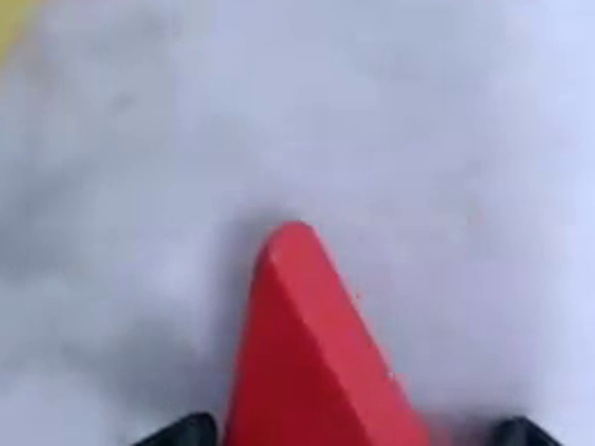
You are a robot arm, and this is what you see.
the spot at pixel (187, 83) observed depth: 11.1 cm
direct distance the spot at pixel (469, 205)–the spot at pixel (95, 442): 6.0 cm
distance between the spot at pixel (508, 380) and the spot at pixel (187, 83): 5.4 cm
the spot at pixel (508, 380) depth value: 12.9 cm
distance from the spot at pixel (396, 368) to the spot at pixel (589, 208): 3.0 cm
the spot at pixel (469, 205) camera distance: 11.6 cm
